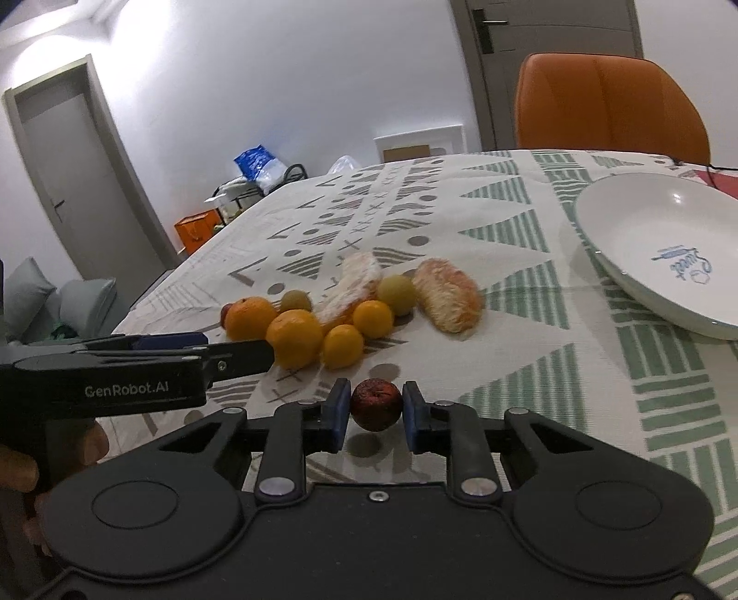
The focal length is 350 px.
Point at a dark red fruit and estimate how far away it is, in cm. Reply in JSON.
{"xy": [376, 404], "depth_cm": 12.1}
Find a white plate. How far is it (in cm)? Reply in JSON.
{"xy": [646, 240], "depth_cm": 21.0}
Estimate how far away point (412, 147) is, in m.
1.56
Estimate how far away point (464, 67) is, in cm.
126.2
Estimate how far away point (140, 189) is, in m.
2.06
